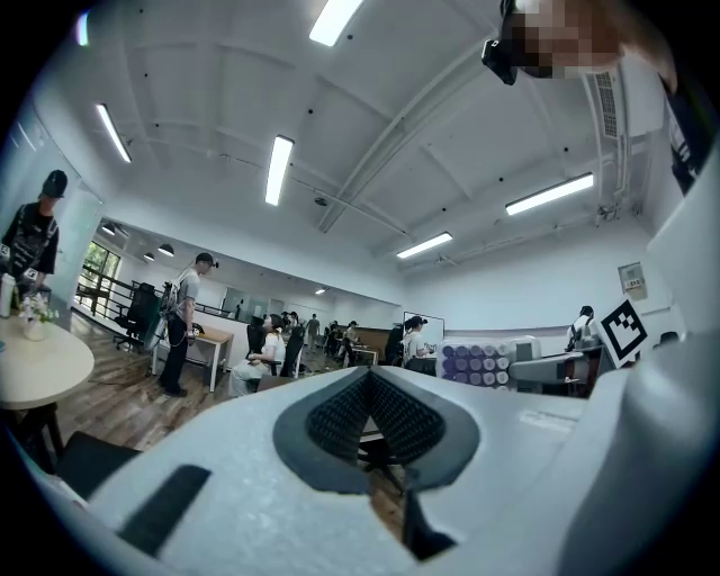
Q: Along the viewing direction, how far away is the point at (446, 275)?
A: 13.1ft.
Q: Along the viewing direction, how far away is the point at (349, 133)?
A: 5.9ft.
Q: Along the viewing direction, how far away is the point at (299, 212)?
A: 11.6ft.
